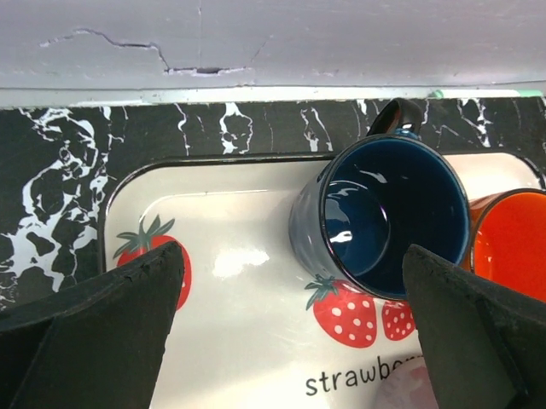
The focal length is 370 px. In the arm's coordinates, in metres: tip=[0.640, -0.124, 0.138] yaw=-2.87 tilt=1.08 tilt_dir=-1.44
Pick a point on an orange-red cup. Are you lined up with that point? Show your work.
Orange-red cup: pixel (529, 240)
Going straight down, the gripper lands at: (251, 261)
Gap right in the image: about 0.178 m
Gap up in the image: about 0.015 m
Image right, in the arm's axes = (cos(yaw), sin(yaw)) = (cos(-2.87), sin(-2.87)) = (-0.963, -0.268)
Image up, in the arm's axes = (-sin(yaw), cos(yaw)) = (0.268, -0.963)
Move = gap right * image right + gap up * image up = 0.178 * (-0.963, -0.268) + 0.015 * (0.268, -0.963) = (-0.167, -0.062) m
New position = tip + move = (0.640, -0.124) + (-0.167, -0.062) = (0.473, -0.186) m
Length of the move = sqrt((-0.167)^2 + (-0.062)^2) = 0.178 m
Lined up (within 0.02 m)? 0.178 >= 0.02, so no
